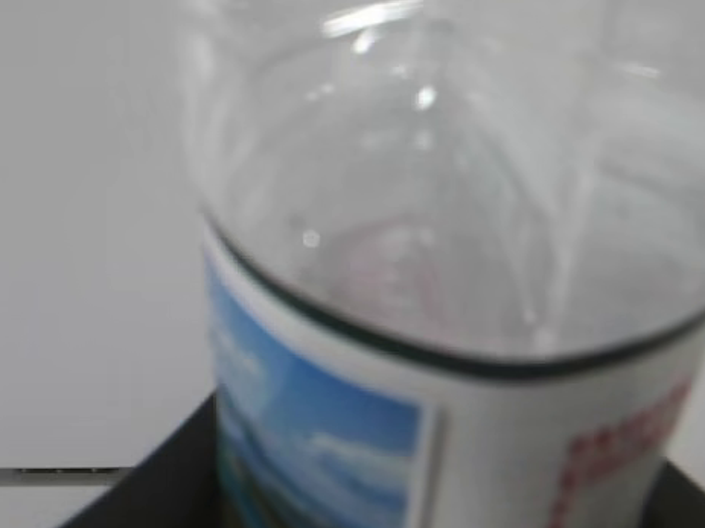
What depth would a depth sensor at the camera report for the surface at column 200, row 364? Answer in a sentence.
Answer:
The camera is separated from the surface at column 200, row 364 by 34.3 centimeters.
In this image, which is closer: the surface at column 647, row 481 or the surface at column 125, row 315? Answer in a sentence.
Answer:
For the surface at column 647, row 481 versus the surface at column 125, row 315, closer to the camera is the surface at column 647, row 481.
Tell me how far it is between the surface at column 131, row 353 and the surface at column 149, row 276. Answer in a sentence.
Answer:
The vector from the surface at column 131, row 353 to the surface at column 149, row 276 has a length of 3.5 centimeters.
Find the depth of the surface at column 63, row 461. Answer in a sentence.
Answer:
From where the picture was taken, the surface at column 63, row 461 is about 33.8 centimeters away.
